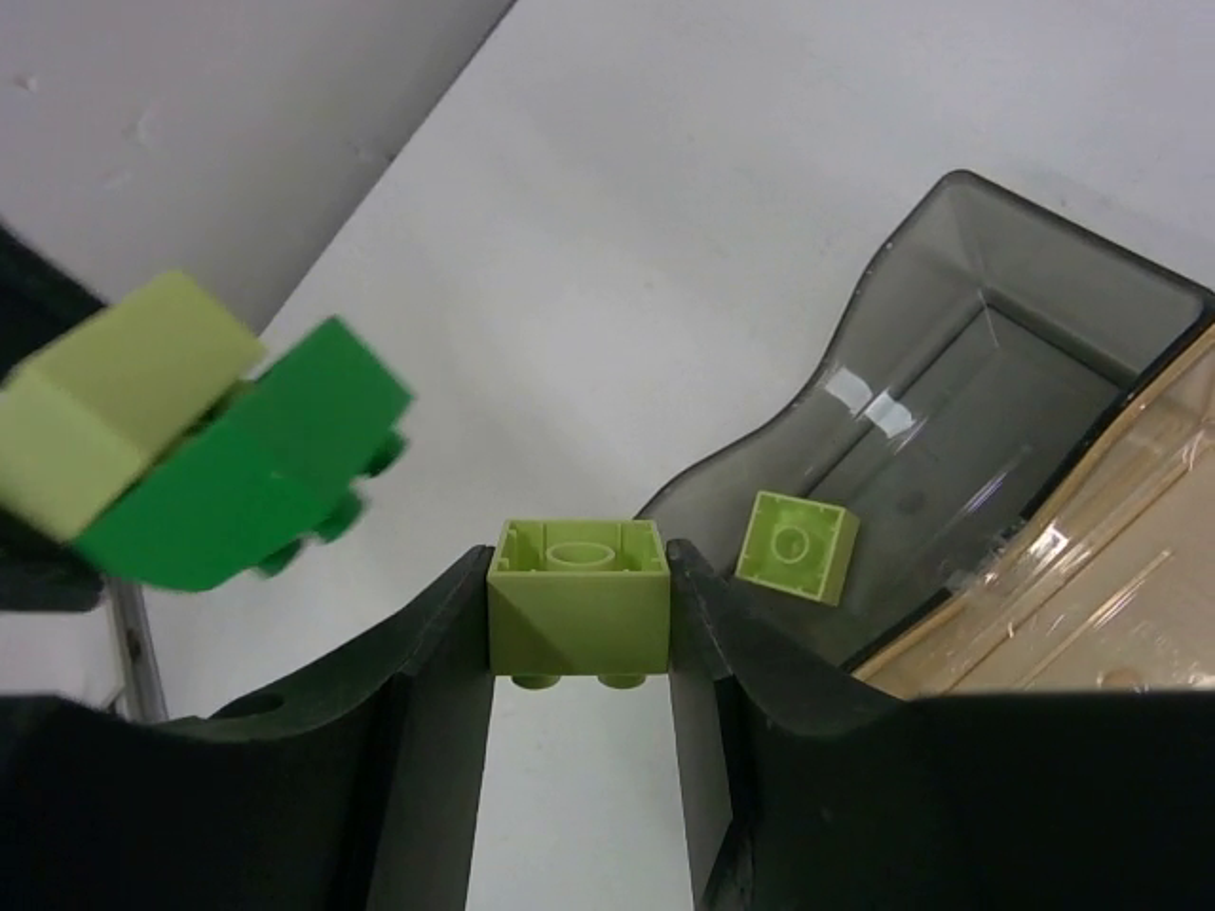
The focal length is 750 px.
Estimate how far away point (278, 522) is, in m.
0.106
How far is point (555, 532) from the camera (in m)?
0.150
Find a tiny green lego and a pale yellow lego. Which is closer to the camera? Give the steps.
Tiny green lego: at (800, 541), depth ≈ 25.3 cm
Pale yellow lego: at (95, 407), depth ≈ 10.0 cm
Comparison: 10.0 < 25.3
Closer to the camera: pale yellow lego
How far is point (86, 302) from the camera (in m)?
0.131
